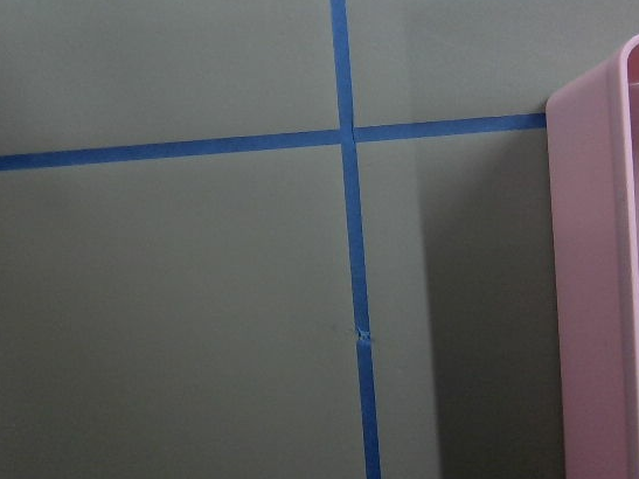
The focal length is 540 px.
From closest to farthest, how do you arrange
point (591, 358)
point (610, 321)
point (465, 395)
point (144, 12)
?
point (610, 321) → point (591, 358) → point (144, 12) → point (465, 395)

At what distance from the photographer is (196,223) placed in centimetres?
36.1

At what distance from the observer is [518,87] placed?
1.176 ft

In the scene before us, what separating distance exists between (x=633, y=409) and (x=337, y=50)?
10.52 inches

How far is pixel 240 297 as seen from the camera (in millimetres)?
366

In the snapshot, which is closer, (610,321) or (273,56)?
(610,321)

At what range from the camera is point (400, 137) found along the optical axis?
36.0 cm

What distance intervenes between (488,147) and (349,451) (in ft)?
0.74

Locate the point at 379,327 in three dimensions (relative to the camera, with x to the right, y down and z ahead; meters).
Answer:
(0.040, 0.060, 0.370)

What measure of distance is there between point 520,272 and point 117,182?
0.905ft

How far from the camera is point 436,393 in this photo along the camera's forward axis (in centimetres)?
37.4

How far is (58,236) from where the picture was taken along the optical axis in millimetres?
359

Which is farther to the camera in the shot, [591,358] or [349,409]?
[349,409]

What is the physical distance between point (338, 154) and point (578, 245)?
158mm

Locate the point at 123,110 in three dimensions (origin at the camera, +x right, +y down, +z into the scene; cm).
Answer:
(-12.8, -8.5, 35.3)

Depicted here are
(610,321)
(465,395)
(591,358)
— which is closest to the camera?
(610,321)

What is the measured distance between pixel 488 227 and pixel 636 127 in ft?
0.38

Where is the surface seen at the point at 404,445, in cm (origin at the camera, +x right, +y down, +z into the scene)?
(5.9, 14.2, 37.7)

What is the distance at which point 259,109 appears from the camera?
356mm

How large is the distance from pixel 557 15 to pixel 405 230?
6.78 inches

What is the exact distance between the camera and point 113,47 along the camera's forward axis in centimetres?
35.0

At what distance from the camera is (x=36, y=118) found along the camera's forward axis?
35.2 centimetres

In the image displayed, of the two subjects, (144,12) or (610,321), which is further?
(144,12)
